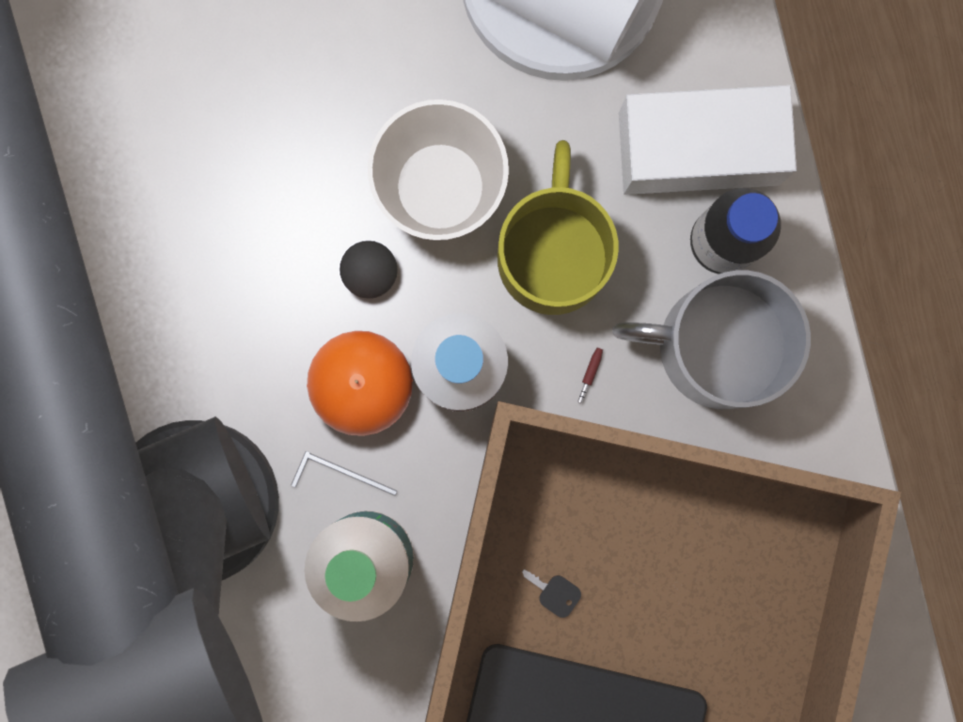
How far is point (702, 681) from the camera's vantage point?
4.491 feet

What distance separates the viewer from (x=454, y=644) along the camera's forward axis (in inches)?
49.32

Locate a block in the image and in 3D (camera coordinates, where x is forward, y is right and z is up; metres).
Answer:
(706, 139), at (1.309, 0.148, 0.145)

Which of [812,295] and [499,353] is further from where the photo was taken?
[812,295]

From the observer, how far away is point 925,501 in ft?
7.361

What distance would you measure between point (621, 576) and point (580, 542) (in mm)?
36

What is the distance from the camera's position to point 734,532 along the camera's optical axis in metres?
1.373

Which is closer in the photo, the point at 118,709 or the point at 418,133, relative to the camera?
the point at 118,709

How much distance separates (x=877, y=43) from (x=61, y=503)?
157.0 centimetres

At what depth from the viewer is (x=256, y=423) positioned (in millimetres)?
1378

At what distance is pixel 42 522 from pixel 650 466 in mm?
573

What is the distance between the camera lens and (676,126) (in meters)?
1.309

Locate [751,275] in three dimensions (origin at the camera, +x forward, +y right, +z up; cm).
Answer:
(128.9, 17.4, 5.5)

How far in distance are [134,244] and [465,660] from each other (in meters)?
0.366

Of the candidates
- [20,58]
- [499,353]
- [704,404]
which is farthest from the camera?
[704,404]

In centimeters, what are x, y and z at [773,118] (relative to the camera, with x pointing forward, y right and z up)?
(131.0, 19.1, 15.9)

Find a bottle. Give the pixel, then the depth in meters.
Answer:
[359, 566], 1.183 meters

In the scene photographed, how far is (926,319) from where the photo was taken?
2.252 meters

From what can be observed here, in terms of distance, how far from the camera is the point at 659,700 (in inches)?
53.54
